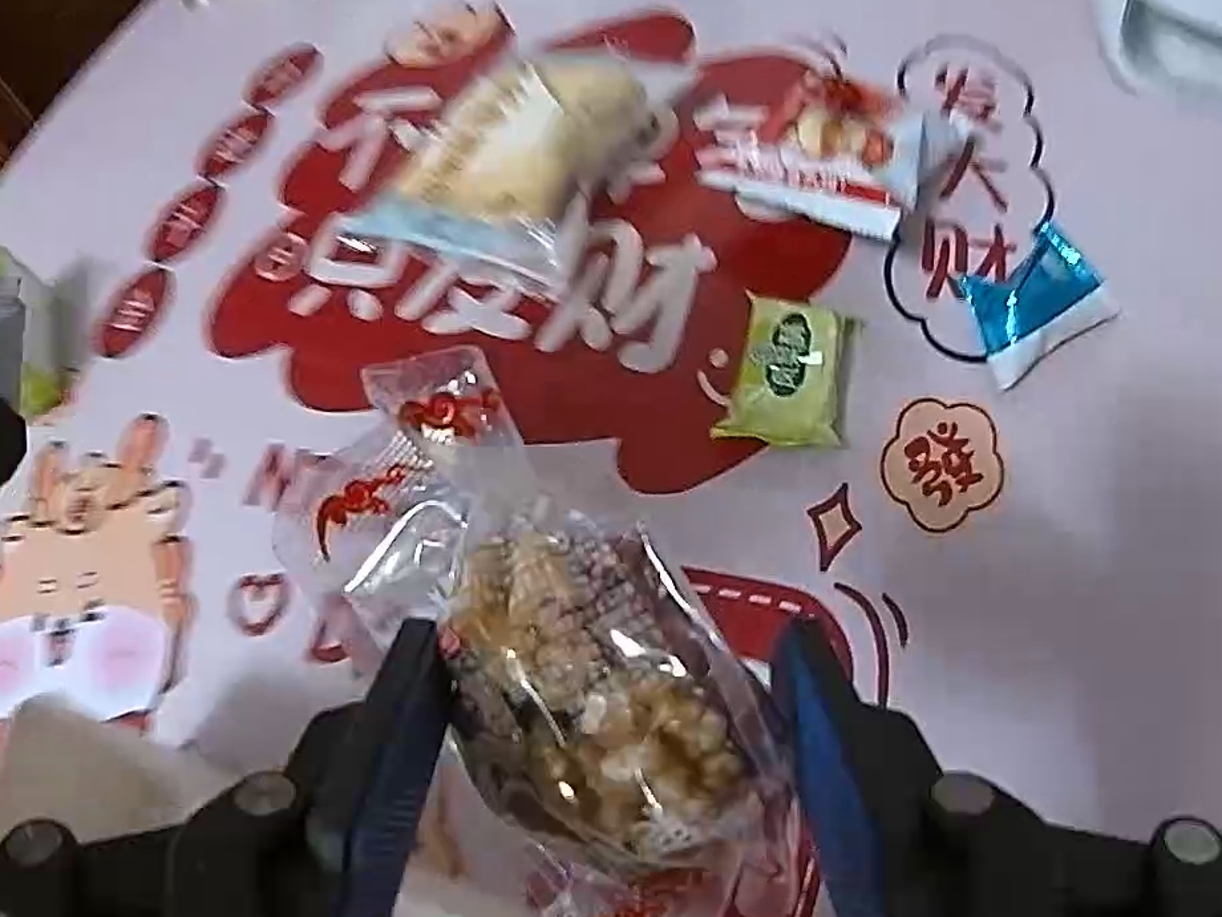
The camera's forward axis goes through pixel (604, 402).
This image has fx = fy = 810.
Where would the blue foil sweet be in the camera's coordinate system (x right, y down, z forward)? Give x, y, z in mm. (170, -51, 295)
